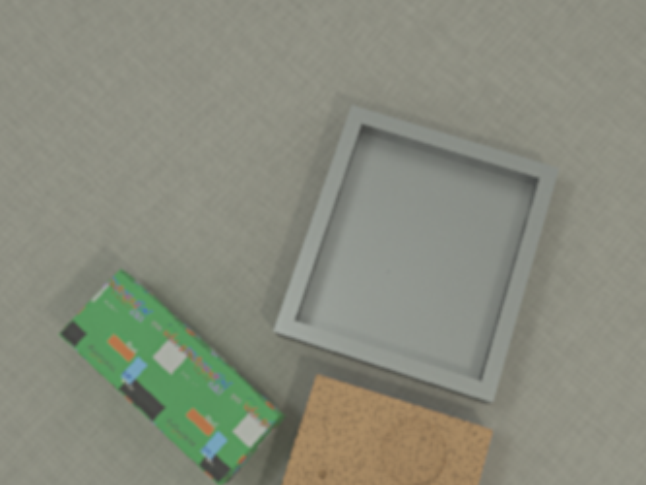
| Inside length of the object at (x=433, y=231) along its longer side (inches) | 4.7 inches |
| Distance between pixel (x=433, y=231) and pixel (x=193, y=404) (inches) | 6.5 inches |
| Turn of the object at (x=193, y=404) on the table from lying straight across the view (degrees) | 42 deg |
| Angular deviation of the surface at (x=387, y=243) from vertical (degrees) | 90 deg |
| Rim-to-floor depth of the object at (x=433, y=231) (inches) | 0.6 inches |
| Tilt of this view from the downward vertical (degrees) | 12 deg |
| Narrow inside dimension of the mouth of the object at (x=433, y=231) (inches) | 4.2 inches |
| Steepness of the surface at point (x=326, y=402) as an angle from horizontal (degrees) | 0 deg |
